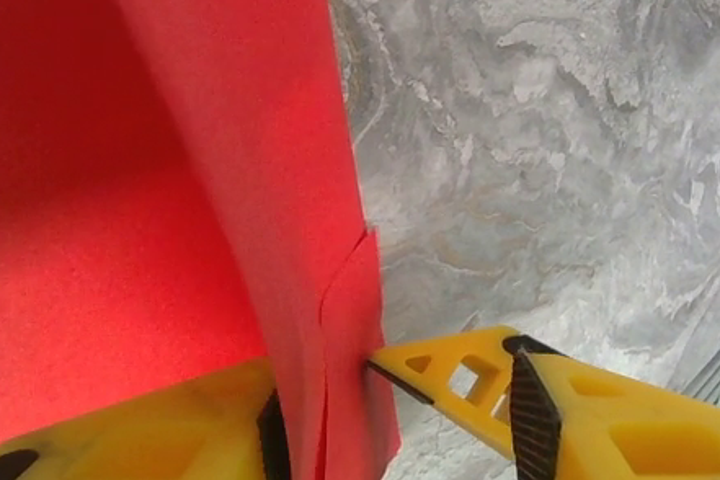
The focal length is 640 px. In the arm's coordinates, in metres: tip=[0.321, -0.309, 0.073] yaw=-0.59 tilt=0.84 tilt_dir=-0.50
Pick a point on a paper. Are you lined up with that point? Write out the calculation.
Paper: at (111, 159)
Spot straight below the gripper: (201, 253)
Offset right in the image ≈ -0.014 m
Offset up in the image ≈ 0.026 m
Image right, in the arm's axes = (cos(yaw), sin(yaw)) = (cos(-0.59), sin(-0.59)) = (0.831, -0.556)
Image up, in the arm's axes = (-sin(yaw), cos(yaw)) = (0.556, 0.831)
Move = offset right · image right + offset up · image up = -0.014 · (0.831, -0.556) + 0.026 · (0.556, 0.831) = (0.003, 0.029) m
Target = tip + move = (0.321, -0.309) + (0.003, 0.029) = (0.324, -0.280) m
Distance to move = √(0.003² + 0.029²) = 0.029 m
Lined up (within 0.02 m)? 0.029 ≥ 0.02, so no
